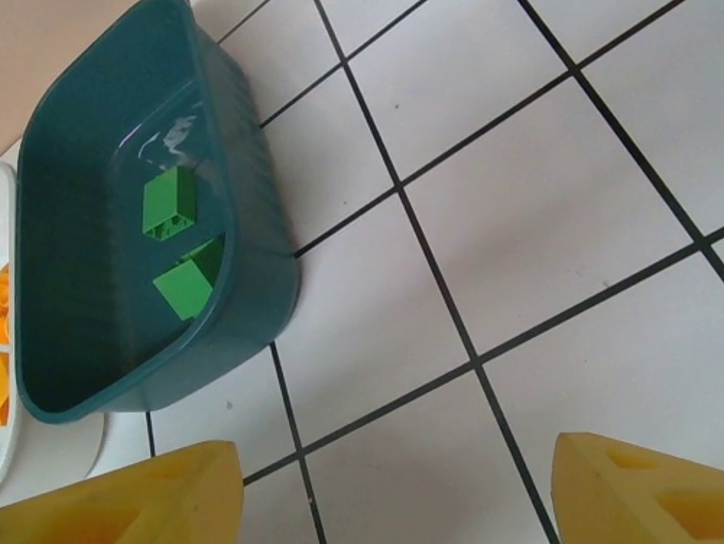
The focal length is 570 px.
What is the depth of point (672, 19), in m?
0.245
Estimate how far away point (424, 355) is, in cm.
25.8
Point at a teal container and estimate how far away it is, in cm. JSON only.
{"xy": [230, 213], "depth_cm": 25.3}
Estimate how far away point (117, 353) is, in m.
0.352
